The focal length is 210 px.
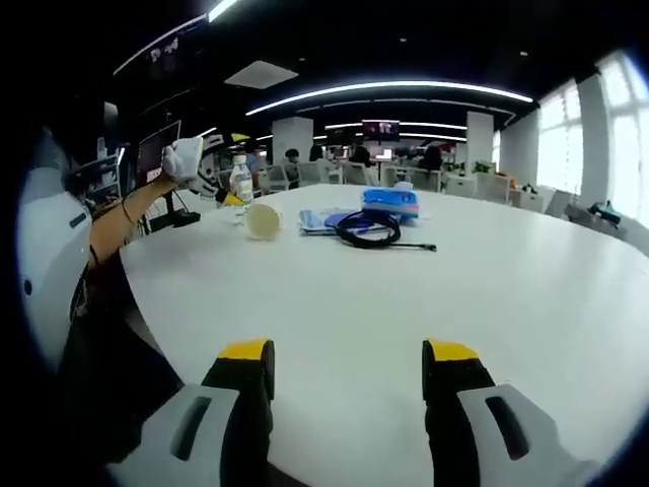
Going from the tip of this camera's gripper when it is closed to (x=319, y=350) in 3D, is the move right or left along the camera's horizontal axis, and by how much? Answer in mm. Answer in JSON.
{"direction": "left", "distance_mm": 29}

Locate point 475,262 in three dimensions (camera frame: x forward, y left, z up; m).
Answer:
(0.314, -0.227, -0.022)

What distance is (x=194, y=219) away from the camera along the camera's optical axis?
1.912 feet

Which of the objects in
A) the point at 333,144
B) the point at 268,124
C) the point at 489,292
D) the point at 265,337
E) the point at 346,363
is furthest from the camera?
the point at 268,124

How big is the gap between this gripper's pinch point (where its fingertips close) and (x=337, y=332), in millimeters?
68

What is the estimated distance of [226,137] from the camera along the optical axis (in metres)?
0.37

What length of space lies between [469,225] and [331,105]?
18.314 feet

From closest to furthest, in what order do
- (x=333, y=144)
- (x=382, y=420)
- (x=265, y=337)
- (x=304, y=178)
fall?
(x=382, y=420) → (x=265, y=337) → (x=304, y=178) → (x=333, y=144)

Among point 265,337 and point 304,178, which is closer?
point 265,337

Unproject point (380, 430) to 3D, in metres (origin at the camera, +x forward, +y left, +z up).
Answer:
(0.100, -0.025, -0.116)

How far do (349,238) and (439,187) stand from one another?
279.2 centimetres

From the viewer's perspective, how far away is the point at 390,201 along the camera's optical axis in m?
0.48

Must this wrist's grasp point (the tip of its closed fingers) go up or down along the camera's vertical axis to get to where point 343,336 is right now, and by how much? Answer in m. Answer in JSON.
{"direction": "down", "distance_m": 0.024}

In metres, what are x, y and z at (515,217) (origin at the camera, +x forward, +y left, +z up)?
(0.653, -0.707, 0.128)

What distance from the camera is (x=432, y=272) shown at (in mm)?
289

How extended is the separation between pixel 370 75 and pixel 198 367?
16.524 feet

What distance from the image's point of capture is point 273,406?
0.379 ft

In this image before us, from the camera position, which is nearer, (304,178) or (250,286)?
(250,286)

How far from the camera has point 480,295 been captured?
0.23m

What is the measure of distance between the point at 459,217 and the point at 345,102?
543.4 centimetres

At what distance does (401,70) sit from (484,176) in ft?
8.86

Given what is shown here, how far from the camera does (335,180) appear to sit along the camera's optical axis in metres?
3.89

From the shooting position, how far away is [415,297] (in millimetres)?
236

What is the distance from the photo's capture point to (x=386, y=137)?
145.57 inches

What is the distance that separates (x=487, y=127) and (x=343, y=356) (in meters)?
6.71

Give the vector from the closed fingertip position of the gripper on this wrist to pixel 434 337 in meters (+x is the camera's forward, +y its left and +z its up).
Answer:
(0.048, -0.076, -0.027)

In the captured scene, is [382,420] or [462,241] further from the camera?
[462,241]
